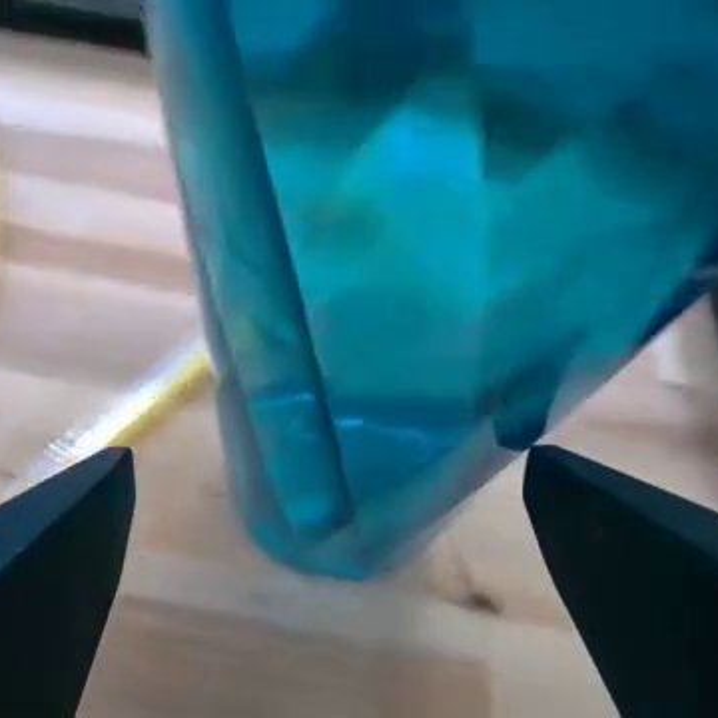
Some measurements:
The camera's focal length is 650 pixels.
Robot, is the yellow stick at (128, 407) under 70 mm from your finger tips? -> No.
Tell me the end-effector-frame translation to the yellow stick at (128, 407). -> Left: 56 mm, down: 27 mm and forward: 83 mm.
